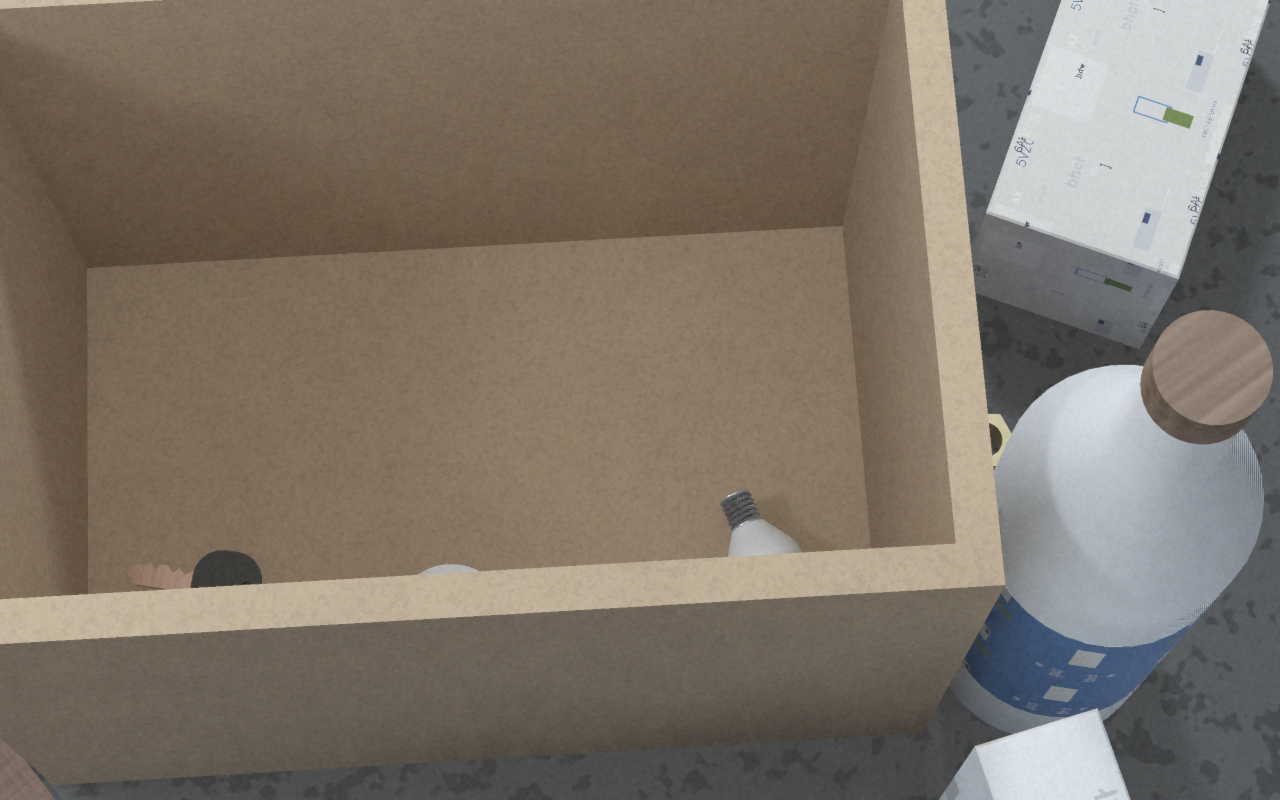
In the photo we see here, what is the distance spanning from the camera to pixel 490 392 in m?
1.003

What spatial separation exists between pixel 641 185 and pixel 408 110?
0.352 ft

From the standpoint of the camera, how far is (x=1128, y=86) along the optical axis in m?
0.960

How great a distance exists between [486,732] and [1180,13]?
34.3 centimetres

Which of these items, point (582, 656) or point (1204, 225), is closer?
point (582, 656)

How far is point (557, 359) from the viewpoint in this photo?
1006 mm

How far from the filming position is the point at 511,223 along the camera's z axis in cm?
99.9

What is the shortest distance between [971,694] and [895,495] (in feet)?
0.303

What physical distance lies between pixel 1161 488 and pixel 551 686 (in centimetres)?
20.9

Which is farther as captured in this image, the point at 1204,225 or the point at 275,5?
the point at 1204,225

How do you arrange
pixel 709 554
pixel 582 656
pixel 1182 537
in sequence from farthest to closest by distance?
pixel 709 554 > pixel 582 656 > pixel 1182 537

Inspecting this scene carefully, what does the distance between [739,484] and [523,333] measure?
0.096 metres

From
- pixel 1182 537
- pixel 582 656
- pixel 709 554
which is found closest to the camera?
pixel 1182 537

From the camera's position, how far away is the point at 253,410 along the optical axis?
100.0 cm

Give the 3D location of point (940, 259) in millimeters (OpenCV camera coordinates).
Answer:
(85, -40, 788)

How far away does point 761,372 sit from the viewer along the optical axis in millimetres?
1006

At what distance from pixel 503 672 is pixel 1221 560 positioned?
0.694ft

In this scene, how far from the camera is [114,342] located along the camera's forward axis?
1.007 meters

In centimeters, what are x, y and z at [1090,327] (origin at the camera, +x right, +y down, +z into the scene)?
(16.2, -2.6, 100.9)

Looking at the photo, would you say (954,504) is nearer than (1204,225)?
Yes

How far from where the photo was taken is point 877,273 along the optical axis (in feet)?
3.007

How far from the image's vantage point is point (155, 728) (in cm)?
87.8

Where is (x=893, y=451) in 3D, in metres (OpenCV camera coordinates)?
(0.082, 0.017, 0.900)
